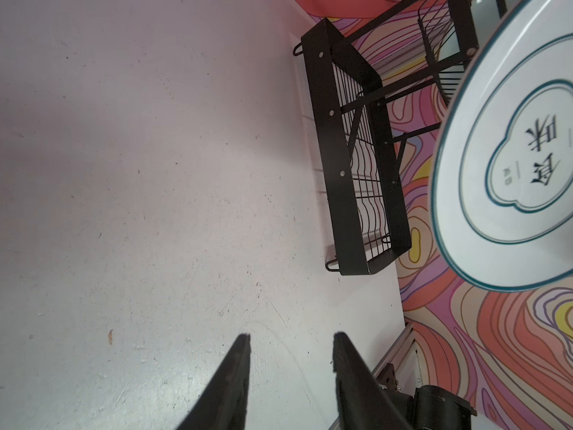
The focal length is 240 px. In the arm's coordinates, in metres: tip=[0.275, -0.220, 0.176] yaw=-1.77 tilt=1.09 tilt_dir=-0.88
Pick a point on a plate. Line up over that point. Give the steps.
Plate: pixel (542, 111)
Spot straight below the gripper: (136, 318)
Gap right in the image ≈ 0.095 m
Gap up in the image ≈ 0.109 m
Image right, in the arm's axes = (cos(yaw), sin(yaw)) = (cos(-1.77), sin(-1.77)) = (-0.198, -0.980)
Image up, in the arm's axes = (-sin(yaw), cos(yaw)) = (0.980, -0.198)
Move = gap right × image right + gap up × image up = 0.095 × (-0.198, -0.980) + 0.109 × (0.980, -0.198) = (0.088, -0.115) m
New position = tip + move = (0.275, -0.220) + (0.088, -0.115) = (0.363, -0.335) m
Distance to move = √(0.088² + (-0.115)²) = 0.145 m
Lined up already (within 0.02 m)? 0.145 ≥ 0.02, so no
